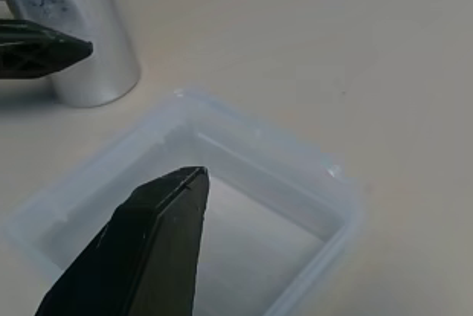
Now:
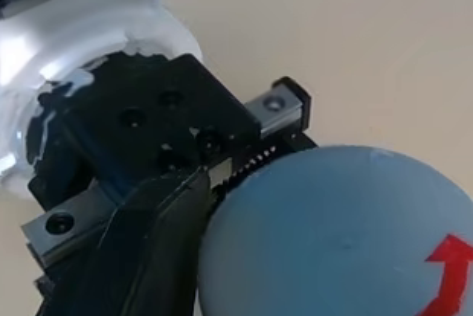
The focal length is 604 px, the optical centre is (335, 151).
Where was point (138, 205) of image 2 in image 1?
on the gripper
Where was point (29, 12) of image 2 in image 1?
out of view
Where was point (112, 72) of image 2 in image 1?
out of view
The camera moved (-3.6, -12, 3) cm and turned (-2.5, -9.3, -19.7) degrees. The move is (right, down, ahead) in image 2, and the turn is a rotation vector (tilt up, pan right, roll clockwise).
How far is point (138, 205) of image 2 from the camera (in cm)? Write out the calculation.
Same point in image 1: it moves with the camera, so can't triangulate
Depth ≈ 9.4 cm
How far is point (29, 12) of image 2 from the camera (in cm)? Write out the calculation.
Same point in image 1: out of view, so can't triangulate
Depth ≈ 11.7 cm
